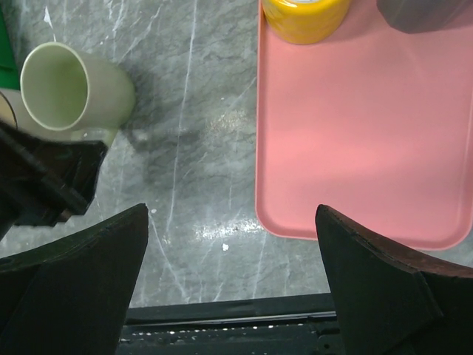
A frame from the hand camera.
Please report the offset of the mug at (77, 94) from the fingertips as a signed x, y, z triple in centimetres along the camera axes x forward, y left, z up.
21.6, 20.2, 12.2

